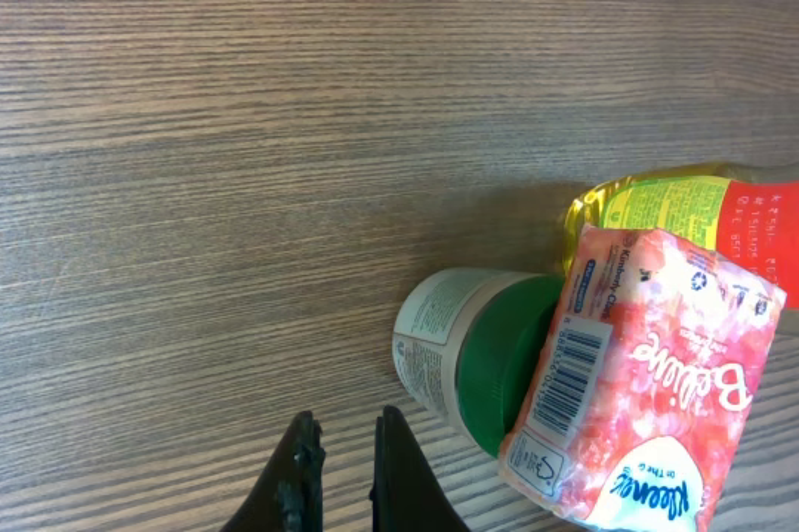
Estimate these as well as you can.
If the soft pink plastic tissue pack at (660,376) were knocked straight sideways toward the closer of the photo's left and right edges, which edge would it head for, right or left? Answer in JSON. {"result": "right"}
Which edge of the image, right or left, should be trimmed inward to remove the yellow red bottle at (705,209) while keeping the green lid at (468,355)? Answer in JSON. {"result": "right"}
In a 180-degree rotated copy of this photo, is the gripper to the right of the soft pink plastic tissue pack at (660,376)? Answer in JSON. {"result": "yes"}
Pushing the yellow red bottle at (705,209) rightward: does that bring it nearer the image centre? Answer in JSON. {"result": "no"}
